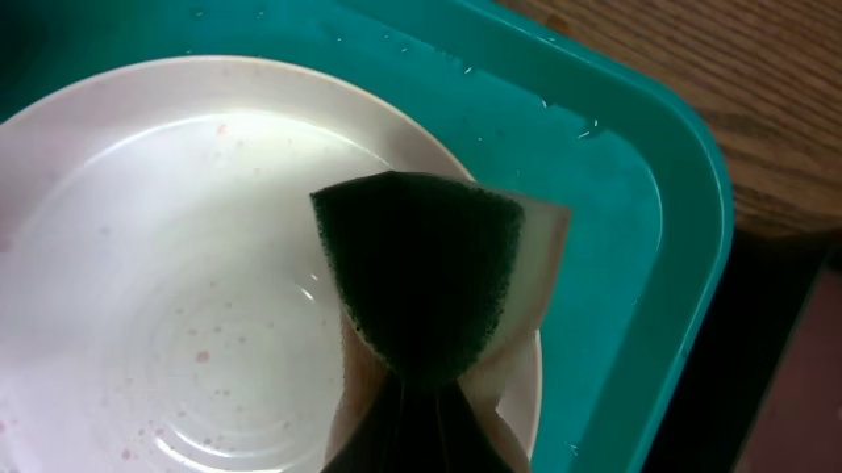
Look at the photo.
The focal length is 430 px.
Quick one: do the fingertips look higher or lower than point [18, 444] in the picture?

Higher

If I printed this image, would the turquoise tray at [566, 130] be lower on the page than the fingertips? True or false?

False

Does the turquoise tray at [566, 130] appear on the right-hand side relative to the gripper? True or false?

True

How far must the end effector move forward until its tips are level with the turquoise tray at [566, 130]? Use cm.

Around 8.0 centimeters

